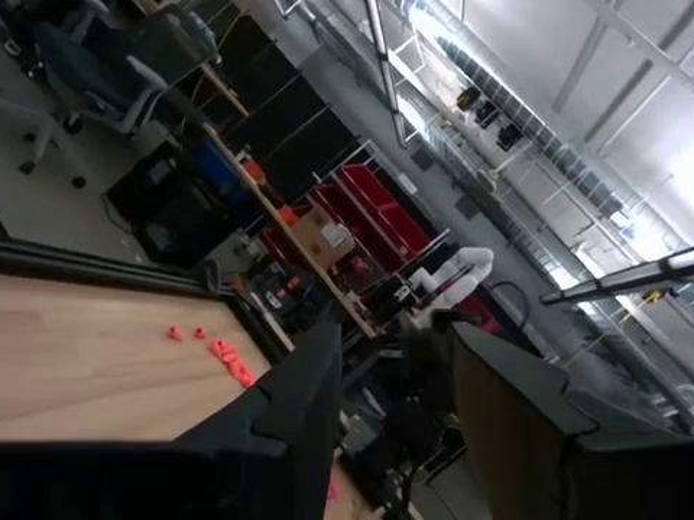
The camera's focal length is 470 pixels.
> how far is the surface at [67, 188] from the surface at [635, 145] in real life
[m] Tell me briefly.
It's about 3.77m.
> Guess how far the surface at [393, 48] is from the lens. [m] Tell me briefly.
4.73m or so.
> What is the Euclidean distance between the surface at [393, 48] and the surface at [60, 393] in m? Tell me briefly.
Somewhere around 4.96m.
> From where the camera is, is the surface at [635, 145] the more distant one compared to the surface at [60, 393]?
yes
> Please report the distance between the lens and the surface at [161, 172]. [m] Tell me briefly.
Roughly 3.03m from the viewpoint.
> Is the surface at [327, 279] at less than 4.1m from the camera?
yes
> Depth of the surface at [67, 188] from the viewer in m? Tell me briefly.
The camera is 2.59m from the surface at [67, 188].
